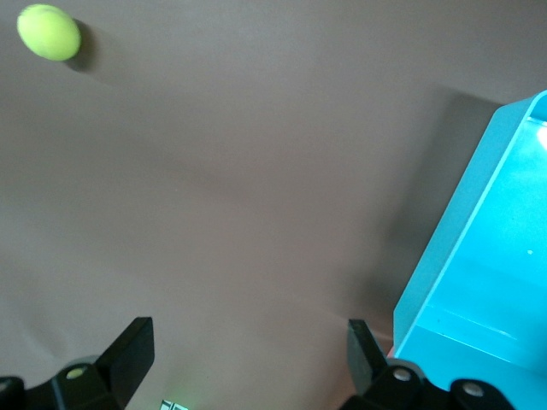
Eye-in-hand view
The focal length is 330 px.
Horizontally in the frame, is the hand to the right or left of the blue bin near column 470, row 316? left
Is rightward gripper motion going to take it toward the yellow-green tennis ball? nope
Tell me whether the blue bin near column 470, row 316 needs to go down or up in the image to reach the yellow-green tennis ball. up
